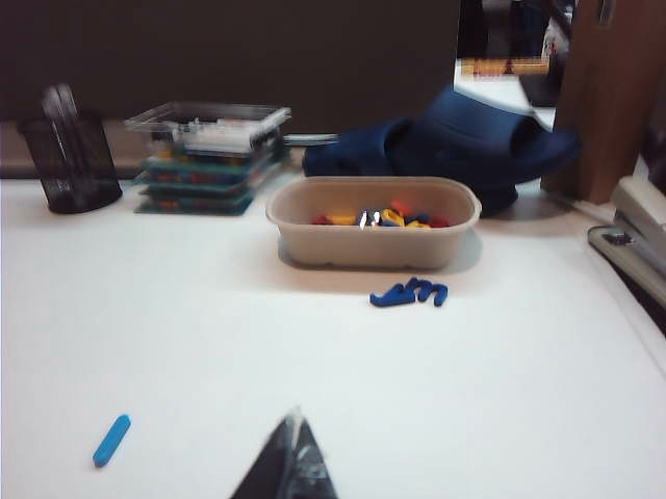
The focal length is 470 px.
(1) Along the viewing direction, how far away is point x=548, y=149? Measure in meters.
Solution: approximately 0.471m
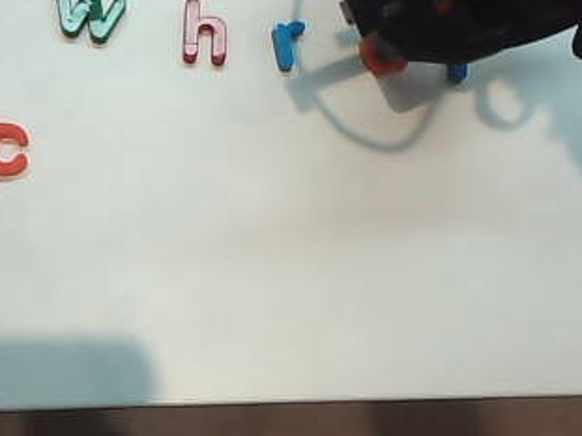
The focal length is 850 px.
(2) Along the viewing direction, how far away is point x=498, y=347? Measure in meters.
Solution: approximately 0.401m
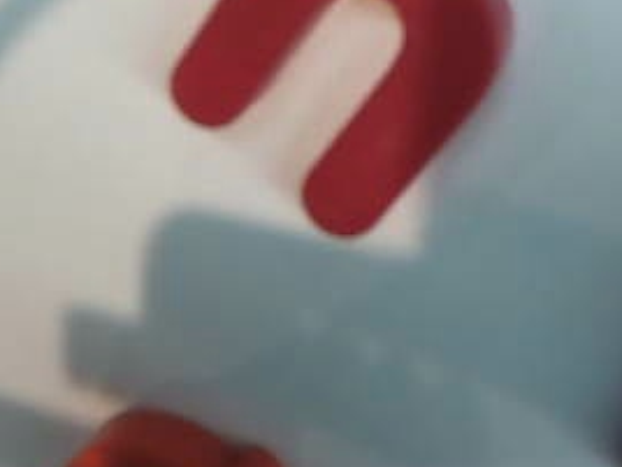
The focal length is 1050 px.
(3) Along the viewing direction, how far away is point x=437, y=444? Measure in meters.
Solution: approximately 0.095m
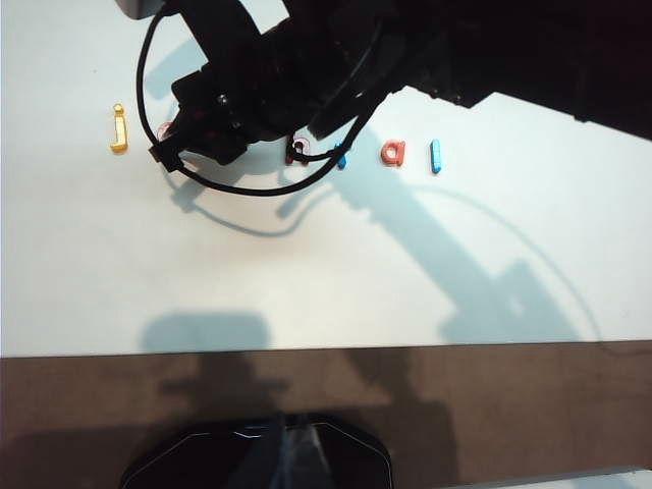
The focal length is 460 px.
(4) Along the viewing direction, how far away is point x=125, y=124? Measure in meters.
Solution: approximately 0.393m
